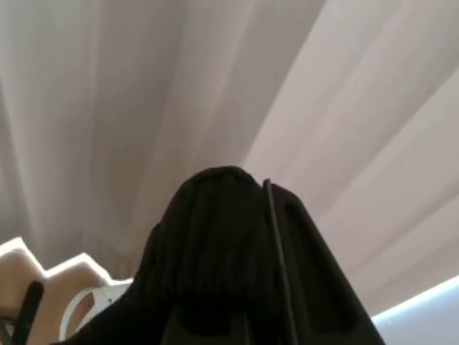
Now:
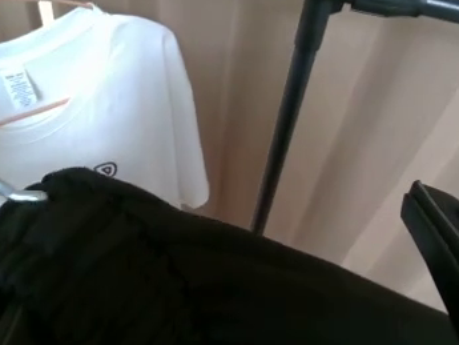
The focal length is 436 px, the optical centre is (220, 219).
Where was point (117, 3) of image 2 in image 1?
out of view
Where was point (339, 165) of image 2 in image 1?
[107, 85]
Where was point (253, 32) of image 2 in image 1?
out of view
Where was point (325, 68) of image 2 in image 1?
out of view
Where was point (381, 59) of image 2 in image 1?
out of view
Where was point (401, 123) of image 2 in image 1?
[153, 30]
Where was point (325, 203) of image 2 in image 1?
[105, 131]
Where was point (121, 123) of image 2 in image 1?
out of view
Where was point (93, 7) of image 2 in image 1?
out of view
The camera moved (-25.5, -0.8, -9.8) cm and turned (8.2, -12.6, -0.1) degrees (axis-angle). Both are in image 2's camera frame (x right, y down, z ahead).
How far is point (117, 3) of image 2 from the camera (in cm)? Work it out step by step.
In image 1: out of view, so can't triangulate
Estimated depth ≈ 63.2 cm
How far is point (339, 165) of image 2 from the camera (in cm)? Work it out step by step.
In image 1: (107, 85)
Lens distortion: small
Without the rotation = (107, 85) rotated by (-8.2, 12.6, 0.1) degrees = (208, 154)
Parallax in x = 208 - 339 = -131 px
Pixels from centre = 208 - 220 = -12 px
Depth = (focal length * move right - pixels from centre * move ahead) / parallax = (436 * (-25.5) - (-12) * (-9.8)) / (-131) = (-11118 - 117.6) / (-131) = -11235.6 / (-131) = 85.8 cm
